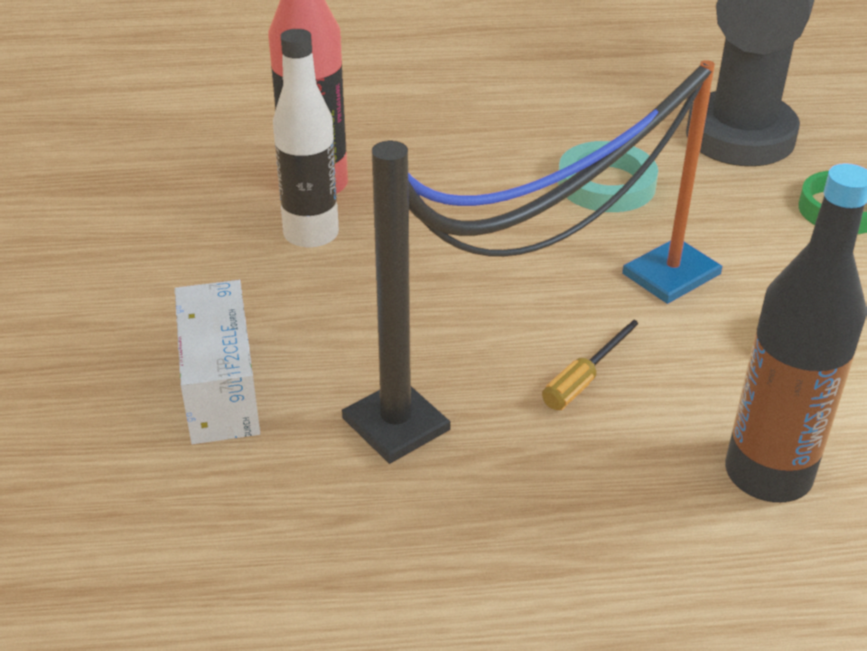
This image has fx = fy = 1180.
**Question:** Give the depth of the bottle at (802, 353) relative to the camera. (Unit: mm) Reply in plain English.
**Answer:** I'd estimate 884 mm.

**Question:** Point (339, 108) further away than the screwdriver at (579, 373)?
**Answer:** Yes

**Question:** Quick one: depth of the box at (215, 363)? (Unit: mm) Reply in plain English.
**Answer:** That's 1010 mm.

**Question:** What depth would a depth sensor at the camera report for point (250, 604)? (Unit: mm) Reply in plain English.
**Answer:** It's roughly 908 mm from the lens.

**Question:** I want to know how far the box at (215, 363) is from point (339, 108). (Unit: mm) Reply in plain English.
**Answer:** My estimate is 387 mm.

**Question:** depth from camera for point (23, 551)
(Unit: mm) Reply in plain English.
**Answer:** The depth is 947 mm.

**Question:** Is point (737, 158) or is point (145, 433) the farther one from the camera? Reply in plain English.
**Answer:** My answer is point (737, 158).

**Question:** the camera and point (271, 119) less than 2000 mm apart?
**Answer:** Yes

